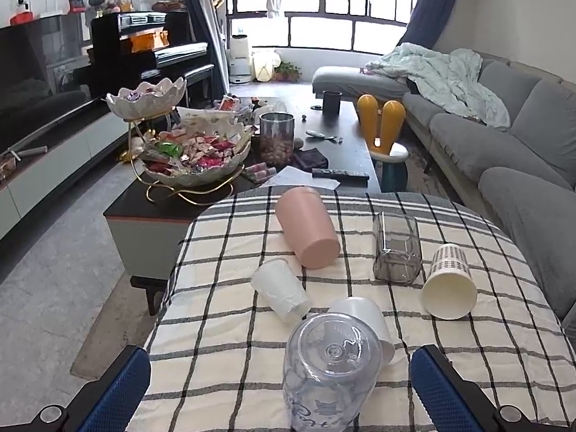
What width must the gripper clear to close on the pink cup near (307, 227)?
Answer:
approximately 0.068 metres
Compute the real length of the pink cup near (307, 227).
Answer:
approximately 0.123 metres
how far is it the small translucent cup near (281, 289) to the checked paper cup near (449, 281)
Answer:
approximately 0.202 metres
